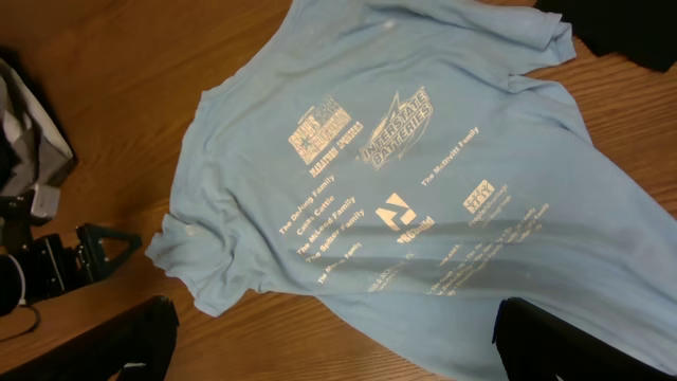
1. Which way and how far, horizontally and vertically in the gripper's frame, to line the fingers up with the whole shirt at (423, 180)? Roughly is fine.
11 centimetres right / 10 centimetres down.
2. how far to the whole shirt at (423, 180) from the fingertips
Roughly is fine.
36 centimetres.
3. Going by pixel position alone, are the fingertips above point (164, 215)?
No.
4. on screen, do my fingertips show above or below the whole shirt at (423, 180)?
Below.
